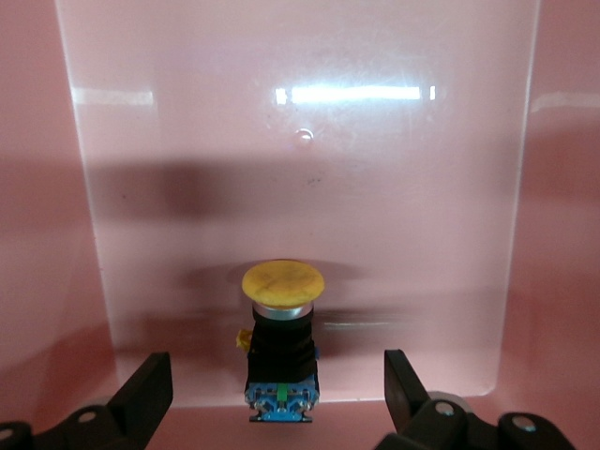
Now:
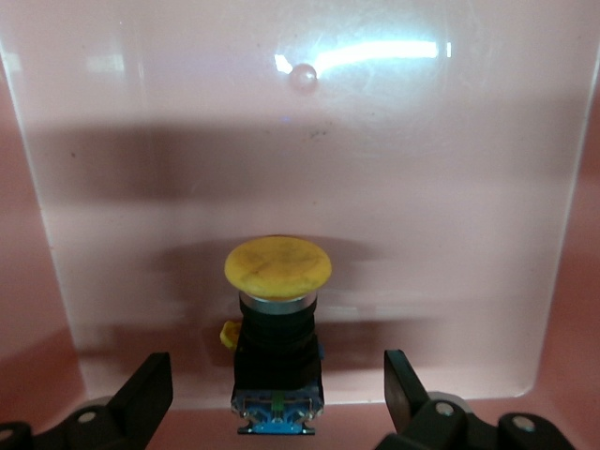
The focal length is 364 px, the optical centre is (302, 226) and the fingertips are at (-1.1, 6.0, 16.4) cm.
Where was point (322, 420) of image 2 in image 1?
[318, 411]
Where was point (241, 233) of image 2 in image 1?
[254, 257]
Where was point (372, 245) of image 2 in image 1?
[358, 267]
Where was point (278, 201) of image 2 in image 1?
[283, 232]
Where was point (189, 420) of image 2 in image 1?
[210, 410]
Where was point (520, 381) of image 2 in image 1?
[485, 381]
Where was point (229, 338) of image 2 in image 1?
[243, 342]
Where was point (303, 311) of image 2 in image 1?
[302, 318]
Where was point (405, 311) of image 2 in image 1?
[385, 319]
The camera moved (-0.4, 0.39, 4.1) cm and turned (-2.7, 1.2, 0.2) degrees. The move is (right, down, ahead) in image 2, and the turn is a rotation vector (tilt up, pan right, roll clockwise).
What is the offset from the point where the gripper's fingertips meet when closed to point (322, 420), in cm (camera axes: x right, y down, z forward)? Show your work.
In image 1: (318, 411)
Lens distortion: small
Without the rotation = (318, 411) rotated by (2.7, -1.2, -0.2) degrees = (311, 390)
Disparity in y = 390 − 420 = -30 px
Pixels from centre = 390 − 226 = 164 px
Depth = (focal length × move down − pixels from centre × move ahead) / disparity = (364 × 0.39 − 164 × 4.1) / (-30) = (141.96 − 672.4) / (-30) = -530.44 / (-30) = 17.7 cm
Right of the camera = (x − centre x) × depth / focal length = (322 − 302) × 17.7 / 364 = 1.0 cm
Down from the camera = (y − centre y) × depth / focal length = (420 − 226) × 17.7 / 364 = 9.4 cm
Offset = (right, down, depth) − fingertips = (1.0, 9.4, 17.7) − (-1.1, 6.0, 16.4) = (2.1, 3.4, 1.3) cm
Between the fingers? no
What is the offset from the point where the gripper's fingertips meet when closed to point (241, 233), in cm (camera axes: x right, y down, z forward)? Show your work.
In image 1: (254, 257)
Lens distortion: small
Without the rotation = (254, 257) rotated by (2.7, -1.2, -0.2) degrees = (246, 240)
Disparity in y = 240 − 233 = 7 px, too small to triangulate
Estimated depth ≈ 14.9 cm
Right of the camera = (x − centre x) × depth / focal length = (241 − 302) × 14.9 / 364 = -2.5 cm
Down from the camera = (y − centre y) × depth / focal length = (233 − 226) × 14.9 / 364 = 0.3 cm
Offset = (right, down, depth) − fingertips = (-2.5, 0.3, 14.9) − (-1.1, 6.0, 16.4) = (-1.4, -5.7, -1.5) cm
Between the fingers? no
